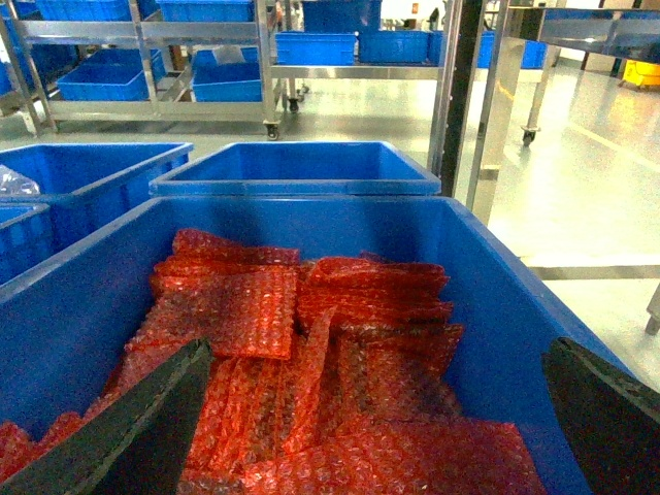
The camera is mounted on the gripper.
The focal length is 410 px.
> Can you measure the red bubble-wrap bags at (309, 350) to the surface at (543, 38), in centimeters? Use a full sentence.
From the red bubble-wrap bags at (309, 350) to the surface at (543, 38) it is 60.6 cm.
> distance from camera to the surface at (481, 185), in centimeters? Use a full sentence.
The surface at (481, 185) has a depth from the camera of 75.1 cm.
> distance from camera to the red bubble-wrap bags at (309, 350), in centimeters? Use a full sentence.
The z-distance from the camera to the red bubble-wrap bags at (309, 350) is 32.9 cm.
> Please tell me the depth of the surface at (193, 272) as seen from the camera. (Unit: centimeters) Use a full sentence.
Measured from the camera, the surface at (193, 272) is 42.2 cm away.
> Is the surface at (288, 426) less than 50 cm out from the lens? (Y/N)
Y
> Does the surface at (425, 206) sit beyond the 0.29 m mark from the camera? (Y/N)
Y
